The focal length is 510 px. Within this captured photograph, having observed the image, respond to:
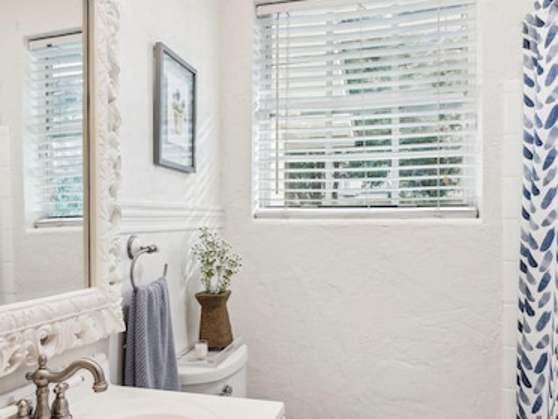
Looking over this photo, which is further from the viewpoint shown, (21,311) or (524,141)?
(524,141)

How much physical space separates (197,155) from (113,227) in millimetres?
754

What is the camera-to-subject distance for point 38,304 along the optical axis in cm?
97

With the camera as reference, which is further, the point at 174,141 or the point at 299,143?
the point at 299,143

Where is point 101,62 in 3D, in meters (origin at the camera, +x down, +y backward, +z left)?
(-0.35, -1.18, 0.42)

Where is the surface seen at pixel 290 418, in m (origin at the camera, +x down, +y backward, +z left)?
(0.86, -2.13, -0.04)

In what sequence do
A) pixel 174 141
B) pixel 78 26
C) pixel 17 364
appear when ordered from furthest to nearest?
pixel 174 141
pixel 78 26
pixel 17 364

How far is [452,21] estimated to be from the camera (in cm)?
209

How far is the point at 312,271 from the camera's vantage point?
2.12 m

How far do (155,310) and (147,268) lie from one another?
0.18 m

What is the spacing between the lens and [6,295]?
0.91 m

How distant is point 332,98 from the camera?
86.8 inches

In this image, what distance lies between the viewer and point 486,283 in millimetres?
1986

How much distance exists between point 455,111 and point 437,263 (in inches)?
23.9

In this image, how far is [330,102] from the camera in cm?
220

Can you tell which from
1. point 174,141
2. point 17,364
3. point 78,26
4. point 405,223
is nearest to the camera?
point 17,364

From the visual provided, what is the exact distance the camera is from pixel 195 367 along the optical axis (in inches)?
64.5

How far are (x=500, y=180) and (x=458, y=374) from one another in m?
0.75

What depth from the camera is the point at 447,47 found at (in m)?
2.09

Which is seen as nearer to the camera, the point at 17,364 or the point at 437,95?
the point at 17,364

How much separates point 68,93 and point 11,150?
21 centimetres

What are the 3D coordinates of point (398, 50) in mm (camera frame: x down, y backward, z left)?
(-654, -2142, -486)

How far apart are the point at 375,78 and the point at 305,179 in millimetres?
508
